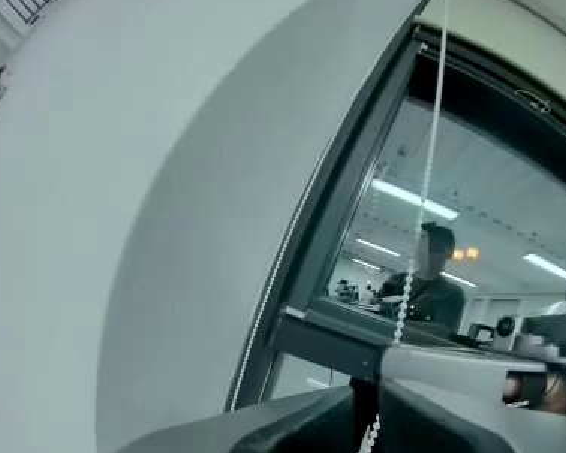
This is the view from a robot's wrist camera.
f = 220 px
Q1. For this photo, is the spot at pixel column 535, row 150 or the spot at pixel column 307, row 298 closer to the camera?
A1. the spot at pixel column 307, row 298

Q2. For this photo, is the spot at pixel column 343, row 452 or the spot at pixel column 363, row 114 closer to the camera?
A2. the spot at pixel column 343, row 452

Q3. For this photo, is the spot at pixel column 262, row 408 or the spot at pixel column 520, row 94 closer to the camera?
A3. the spot at pixel column 262, row 408

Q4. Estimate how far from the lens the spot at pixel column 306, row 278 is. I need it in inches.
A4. It's roughly 14.1 inches from the lens.

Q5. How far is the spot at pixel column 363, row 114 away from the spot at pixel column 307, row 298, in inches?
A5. They're about 14.3 inches apart.

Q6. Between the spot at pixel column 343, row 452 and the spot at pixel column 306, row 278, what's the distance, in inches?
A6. That's roughly 11.6 inches.

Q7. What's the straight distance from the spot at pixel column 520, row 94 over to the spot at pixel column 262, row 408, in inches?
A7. I get 34.0 inches.

